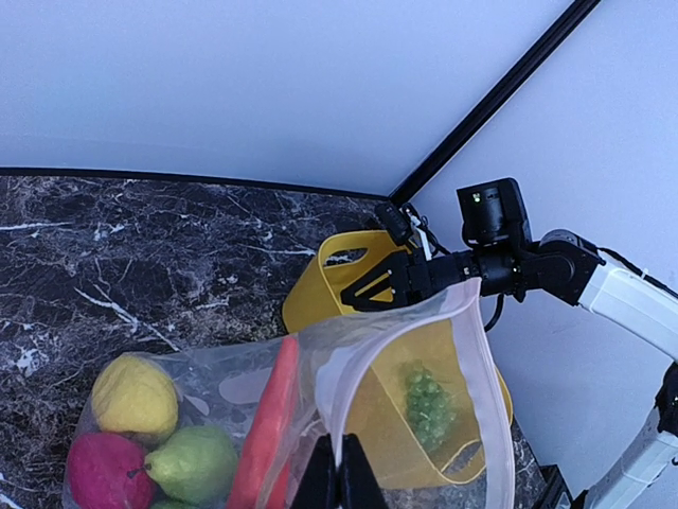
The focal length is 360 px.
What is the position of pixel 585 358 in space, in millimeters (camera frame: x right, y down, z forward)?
(496, 200, 567)

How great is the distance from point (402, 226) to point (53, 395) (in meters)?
0.407

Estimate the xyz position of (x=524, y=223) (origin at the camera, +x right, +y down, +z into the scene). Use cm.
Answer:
(20.9, -3.5, 35.0)

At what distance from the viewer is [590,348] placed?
560 mm

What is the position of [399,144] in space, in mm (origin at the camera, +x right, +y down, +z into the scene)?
(143, -227, 710)

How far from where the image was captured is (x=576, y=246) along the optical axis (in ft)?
1.013

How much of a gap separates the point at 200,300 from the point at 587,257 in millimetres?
422

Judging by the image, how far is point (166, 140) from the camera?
18.05 inches

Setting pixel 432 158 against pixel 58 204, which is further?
pixel 432 158

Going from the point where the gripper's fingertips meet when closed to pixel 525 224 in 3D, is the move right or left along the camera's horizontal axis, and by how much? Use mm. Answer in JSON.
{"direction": "right", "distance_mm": 210}

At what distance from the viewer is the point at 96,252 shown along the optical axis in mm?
353

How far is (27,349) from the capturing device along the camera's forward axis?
0.250 metres

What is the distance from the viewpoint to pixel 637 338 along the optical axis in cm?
49.0

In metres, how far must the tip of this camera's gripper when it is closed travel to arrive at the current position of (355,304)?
0.308

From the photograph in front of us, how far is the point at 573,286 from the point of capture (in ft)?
1.024

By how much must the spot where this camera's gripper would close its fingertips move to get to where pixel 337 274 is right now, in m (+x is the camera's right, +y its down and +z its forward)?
(0.008, -0.029, 0.409)

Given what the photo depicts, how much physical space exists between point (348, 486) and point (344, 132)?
605 mm

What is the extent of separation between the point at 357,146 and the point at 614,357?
0.644 m

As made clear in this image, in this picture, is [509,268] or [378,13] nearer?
[509,268]

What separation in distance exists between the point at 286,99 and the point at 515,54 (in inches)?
19.23

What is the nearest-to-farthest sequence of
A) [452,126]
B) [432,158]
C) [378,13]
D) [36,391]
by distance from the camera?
[36,391]
[378,13]
[452,126]
[432,158]

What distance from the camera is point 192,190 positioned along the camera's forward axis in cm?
49.6

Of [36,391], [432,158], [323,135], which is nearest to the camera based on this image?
[36,391]

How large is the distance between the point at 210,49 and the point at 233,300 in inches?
12.22

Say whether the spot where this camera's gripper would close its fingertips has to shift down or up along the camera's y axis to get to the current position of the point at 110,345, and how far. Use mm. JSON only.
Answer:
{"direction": "down", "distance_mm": 34}

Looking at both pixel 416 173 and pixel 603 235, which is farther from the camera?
pixel 416 173

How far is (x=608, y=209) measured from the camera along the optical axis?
0.537 meters
